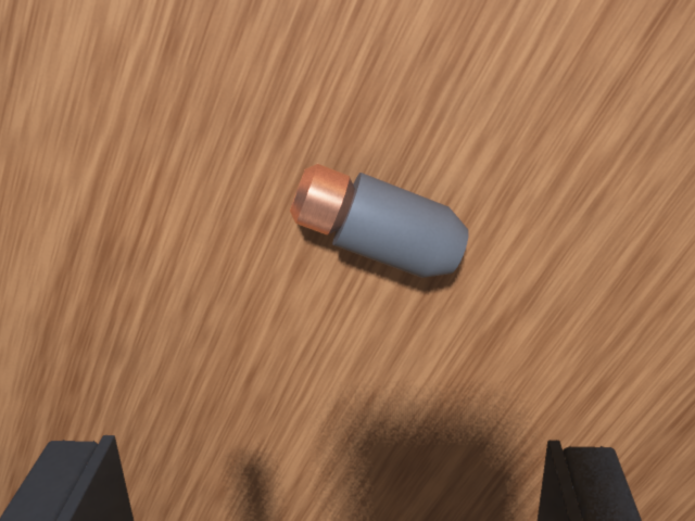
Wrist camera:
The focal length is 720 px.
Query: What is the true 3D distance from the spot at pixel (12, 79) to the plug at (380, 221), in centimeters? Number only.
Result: 10.3
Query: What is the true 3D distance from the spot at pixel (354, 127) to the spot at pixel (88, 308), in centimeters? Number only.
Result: 10.3
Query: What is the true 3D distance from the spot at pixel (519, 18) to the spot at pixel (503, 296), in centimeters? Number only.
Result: 8.2
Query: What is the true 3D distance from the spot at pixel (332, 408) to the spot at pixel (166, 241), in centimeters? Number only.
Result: 7.9
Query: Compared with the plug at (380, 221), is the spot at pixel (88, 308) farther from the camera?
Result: Yes
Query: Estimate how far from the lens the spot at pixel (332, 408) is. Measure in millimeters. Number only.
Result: 242
